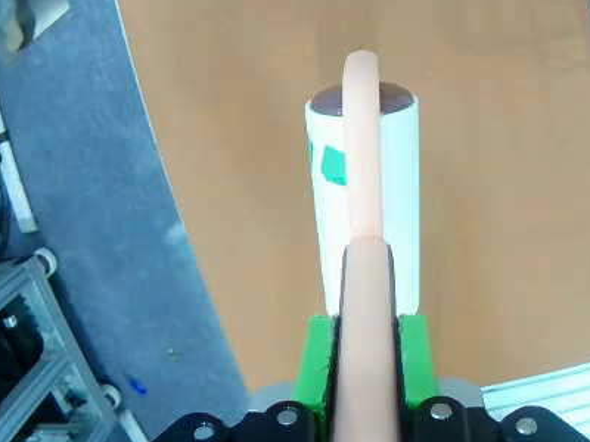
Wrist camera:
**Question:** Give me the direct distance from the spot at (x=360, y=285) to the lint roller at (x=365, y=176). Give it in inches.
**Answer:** 1.3 in

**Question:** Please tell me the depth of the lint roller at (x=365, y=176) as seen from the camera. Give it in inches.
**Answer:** 6.1 in

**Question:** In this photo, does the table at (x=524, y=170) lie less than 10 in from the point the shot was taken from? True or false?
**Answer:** false

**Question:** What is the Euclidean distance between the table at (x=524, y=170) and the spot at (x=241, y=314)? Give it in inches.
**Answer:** 11.2 in

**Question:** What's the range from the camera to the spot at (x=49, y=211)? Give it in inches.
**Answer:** 57.6 in

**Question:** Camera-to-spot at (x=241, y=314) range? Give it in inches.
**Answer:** 19.4 in

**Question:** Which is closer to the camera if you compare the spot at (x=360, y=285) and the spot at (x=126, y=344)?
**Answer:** the spot at (x=360, y=285)

